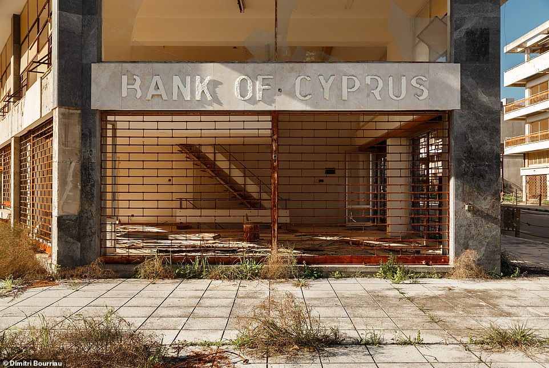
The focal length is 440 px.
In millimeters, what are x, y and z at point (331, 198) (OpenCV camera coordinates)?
(2353, 609, 18109)

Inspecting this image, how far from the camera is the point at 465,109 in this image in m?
8.27

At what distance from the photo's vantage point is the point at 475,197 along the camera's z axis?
27.1 ft

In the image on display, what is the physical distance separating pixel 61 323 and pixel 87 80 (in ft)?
16.0

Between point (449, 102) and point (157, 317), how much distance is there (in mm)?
6319

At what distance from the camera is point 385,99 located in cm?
832

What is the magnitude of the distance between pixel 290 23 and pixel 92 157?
16.4 feet

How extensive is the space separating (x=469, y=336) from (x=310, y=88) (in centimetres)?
514

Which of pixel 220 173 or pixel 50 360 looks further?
pixel 220 173

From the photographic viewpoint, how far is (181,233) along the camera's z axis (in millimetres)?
12430

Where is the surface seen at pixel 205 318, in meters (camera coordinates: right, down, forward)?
(-0.89, 1.72, 5.64)

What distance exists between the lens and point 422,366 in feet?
13.7

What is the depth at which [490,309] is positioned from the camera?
19.9 ft

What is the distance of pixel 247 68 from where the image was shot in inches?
329

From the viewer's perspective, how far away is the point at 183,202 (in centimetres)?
1902

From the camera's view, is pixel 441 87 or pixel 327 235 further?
pixel 327 235

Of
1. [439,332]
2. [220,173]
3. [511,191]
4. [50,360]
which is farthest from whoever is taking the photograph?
[511,191]

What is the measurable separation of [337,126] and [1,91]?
528 inches

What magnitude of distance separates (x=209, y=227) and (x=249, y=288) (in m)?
10.1

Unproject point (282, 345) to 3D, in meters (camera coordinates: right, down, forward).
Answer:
(0.09, 1.68, 4.59)

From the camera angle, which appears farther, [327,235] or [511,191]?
[511,191]

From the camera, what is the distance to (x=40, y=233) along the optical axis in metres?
11.7

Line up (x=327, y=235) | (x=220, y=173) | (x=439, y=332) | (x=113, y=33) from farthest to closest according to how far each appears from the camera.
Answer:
(x=220, y=173), (x=327, y=235), (x=113, y=33), (x=439, y=332)
